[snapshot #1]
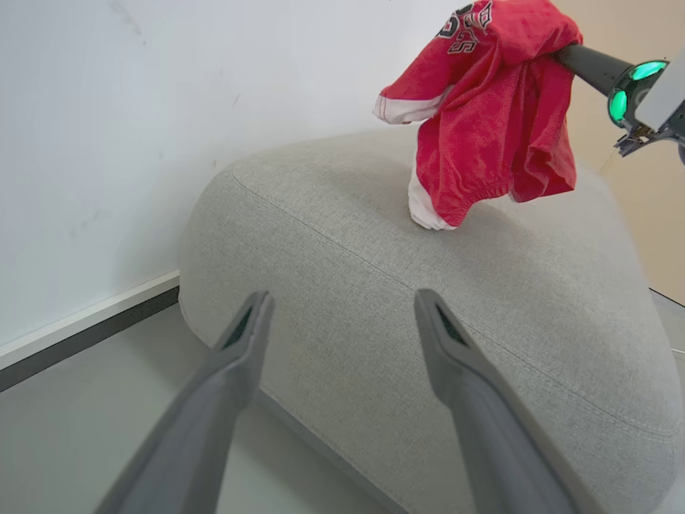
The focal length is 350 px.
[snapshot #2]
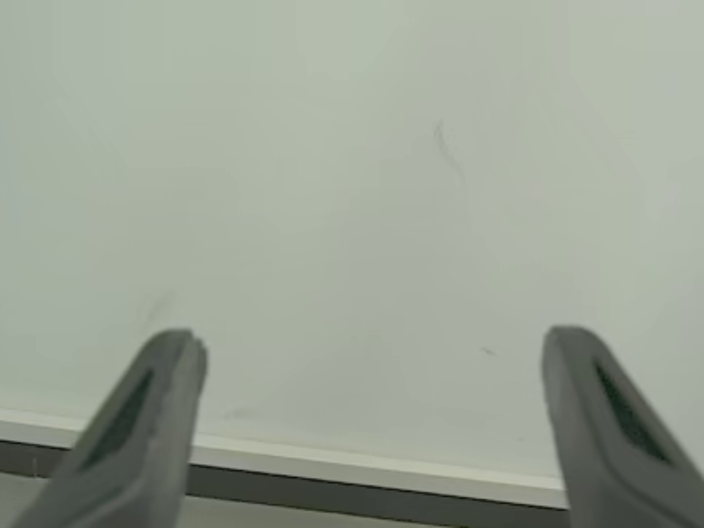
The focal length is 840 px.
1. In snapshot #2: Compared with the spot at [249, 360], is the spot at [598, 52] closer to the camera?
yes
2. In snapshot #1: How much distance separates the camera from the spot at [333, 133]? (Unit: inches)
I'd say 30.9 inches.
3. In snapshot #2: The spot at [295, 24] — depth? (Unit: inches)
21.5 inches, roughly.
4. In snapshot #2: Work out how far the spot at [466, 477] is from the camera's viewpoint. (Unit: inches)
It's about 29.2 inches away.
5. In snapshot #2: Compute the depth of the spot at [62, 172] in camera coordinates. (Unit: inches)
It's 23.6 inches away.
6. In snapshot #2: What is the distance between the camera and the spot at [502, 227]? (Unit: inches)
That's 24.5 inches.
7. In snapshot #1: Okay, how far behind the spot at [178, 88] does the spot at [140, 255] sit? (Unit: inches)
Something like 3.6 inches.
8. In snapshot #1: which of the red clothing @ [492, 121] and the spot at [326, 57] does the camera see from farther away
The spot at [326, 57].
